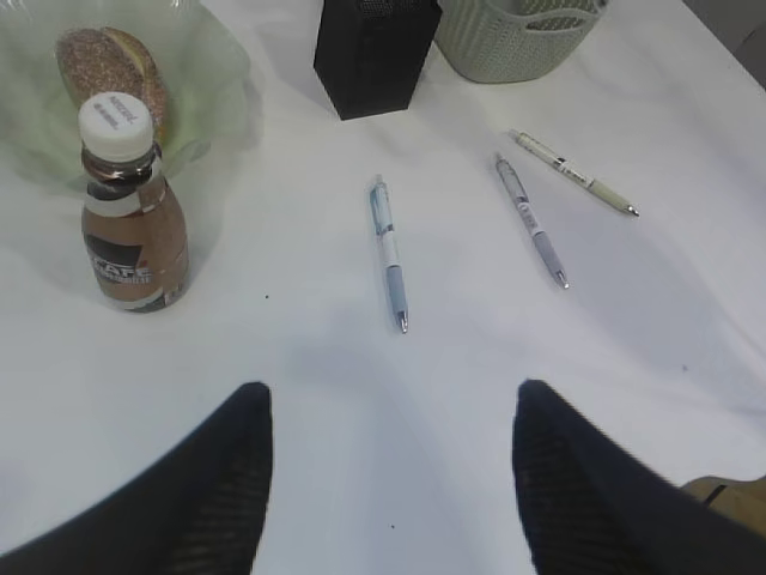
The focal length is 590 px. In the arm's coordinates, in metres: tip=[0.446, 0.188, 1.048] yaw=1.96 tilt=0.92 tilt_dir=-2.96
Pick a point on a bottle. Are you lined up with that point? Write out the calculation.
Bottle: at (134, 227)
Where the gripper would land if lowered straight down: (263, 545)
Offset right in the picture ≈ -0.096 m
Offset up in the picture ≈ 0.148 m
Picture right, in the arm's axes = (cos(yaw), sin(yaw)) = (cos(1.96), sin(1.96)) = (-0.379, 0.925)
Picture up, in the arm's axes = (-sin(yaw), cos(yaw)) = (-0.925, -0.379)
Move = offset right × picture right + offset up × picture up = -0.096 × (-0.379, 0.925) + 0.148 × (-0.925, -0.379) = (-0.101, -0.145) m
Goal = tip + move = (0.446, 0.188) + (-0.101, -0.145) = (0.345, 0.043) m
Length of the move = √((-0.101)² + (-0.145)²) = 0.177 m
Lined up (within 0.02 m)? 0.177 ≥ 0.02, so no
